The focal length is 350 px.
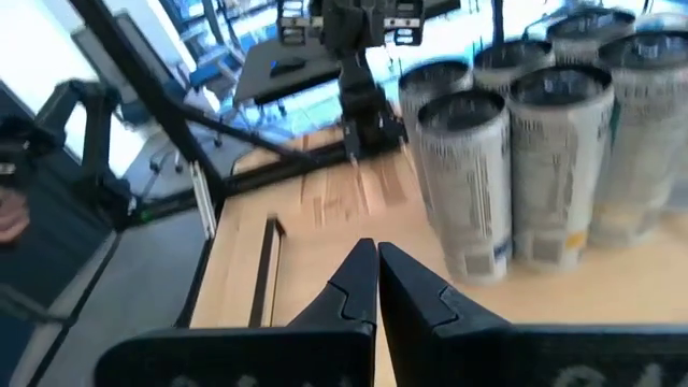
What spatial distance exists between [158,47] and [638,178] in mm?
3683

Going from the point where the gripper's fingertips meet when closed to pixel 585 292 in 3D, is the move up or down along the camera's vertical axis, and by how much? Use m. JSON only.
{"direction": "down", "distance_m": 0.058}

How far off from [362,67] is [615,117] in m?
0.497

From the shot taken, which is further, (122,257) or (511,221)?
(122,257)

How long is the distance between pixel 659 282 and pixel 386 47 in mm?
369

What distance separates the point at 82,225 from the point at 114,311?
2.870 ft

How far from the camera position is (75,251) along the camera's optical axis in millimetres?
2349

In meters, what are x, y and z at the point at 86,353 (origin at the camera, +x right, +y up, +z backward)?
(-1.366, -0.825, -1.776)

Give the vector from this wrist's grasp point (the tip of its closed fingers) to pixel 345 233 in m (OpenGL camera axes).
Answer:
(-0.017, -0.027, -0.282)

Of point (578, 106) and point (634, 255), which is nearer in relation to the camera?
point (578, 106)

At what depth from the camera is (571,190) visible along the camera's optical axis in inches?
8.97

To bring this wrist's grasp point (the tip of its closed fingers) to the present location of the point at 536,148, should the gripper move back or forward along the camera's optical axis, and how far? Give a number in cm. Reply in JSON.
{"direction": "forward", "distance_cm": 10.5}

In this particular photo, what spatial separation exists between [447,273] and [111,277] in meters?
2.506

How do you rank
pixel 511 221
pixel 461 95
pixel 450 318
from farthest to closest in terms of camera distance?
1. pixel 511 221
2. pixel 461 95
3. pixel 450 318

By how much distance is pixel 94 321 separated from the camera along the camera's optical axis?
1926mm

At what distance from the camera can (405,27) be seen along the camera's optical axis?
17.34 inches

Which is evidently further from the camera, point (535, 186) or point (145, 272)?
point (145, 272)

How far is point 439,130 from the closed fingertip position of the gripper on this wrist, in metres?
0.124

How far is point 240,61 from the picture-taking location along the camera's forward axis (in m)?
2.759

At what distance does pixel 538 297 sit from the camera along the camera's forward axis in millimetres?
274

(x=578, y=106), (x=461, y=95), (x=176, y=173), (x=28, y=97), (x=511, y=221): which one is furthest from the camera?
(x=176, y=173)

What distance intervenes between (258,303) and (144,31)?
3562 millimetres

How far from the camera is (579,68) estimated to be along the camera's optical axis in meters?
0.211

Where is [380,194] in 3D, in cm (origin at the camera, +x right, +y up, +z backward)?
(5.4, -0.1, -65.1)

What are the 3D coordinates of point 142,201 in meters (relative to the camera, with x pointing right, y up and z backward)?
(-0.515, -0.021, -0.854)

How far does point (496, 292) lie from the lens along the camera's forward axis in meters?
0.288

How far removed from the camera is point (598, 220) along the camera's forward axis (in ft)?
0.895
